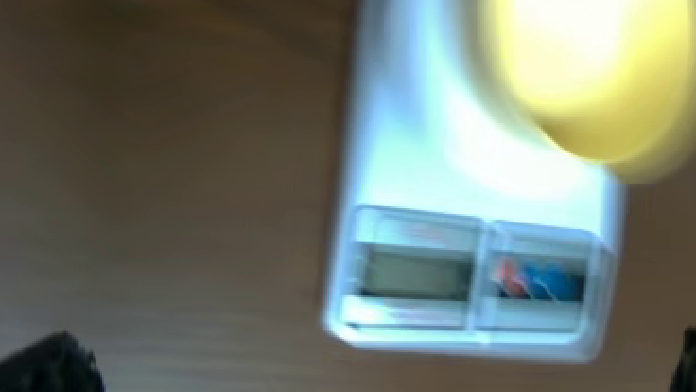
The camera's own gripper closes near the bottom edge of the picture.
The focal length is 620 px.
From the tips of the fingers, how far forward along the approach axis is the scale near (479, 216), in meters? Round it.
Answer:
0.19 m forward.
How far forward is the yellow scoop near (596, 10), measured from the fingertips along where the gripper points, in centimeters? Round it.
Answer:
24 cm more.
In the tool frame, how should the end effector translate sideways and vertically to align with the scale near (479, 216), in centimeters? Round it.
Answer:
Shift 4 cm right and 8 cm down.
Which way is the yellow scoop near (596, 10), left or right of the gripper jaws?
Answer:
My answer: right.
